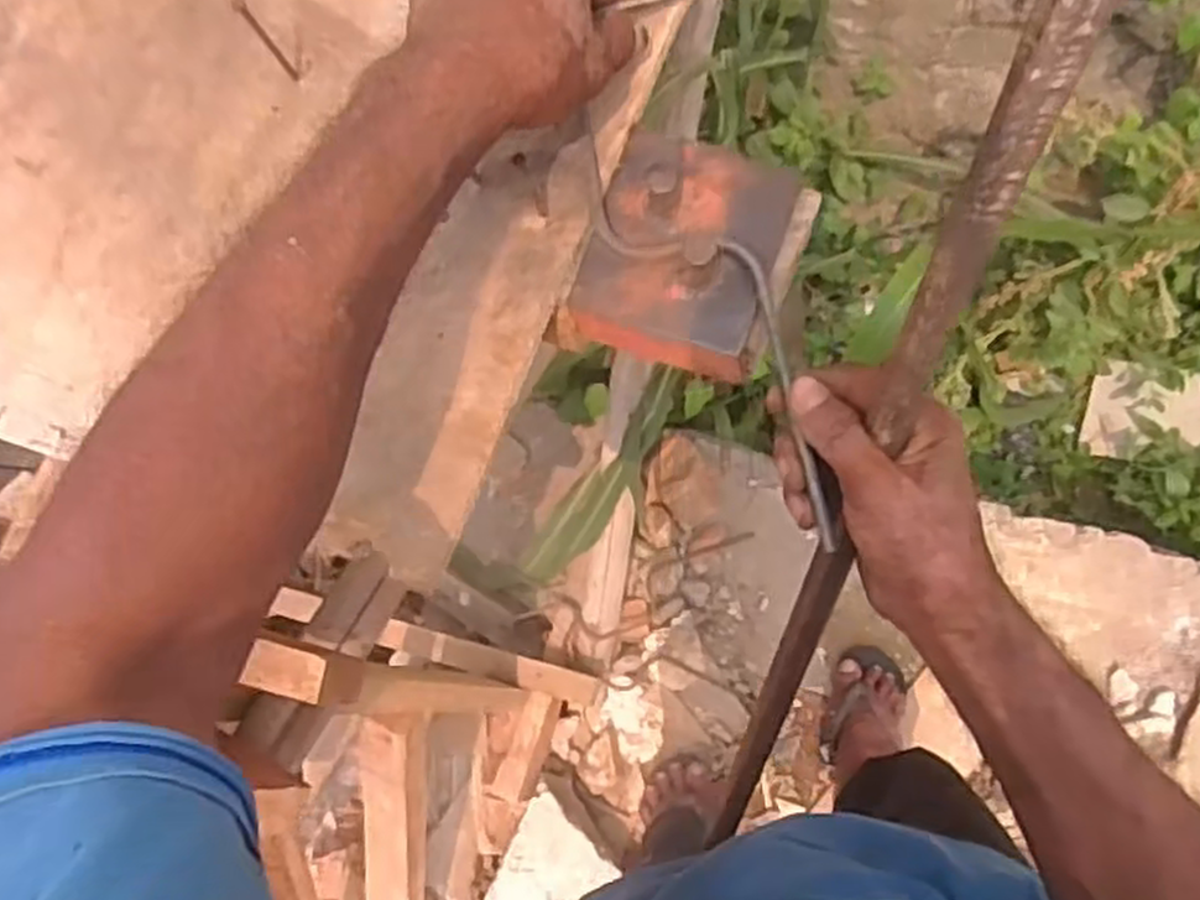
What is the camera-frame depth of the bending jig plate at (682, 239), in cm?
46.2
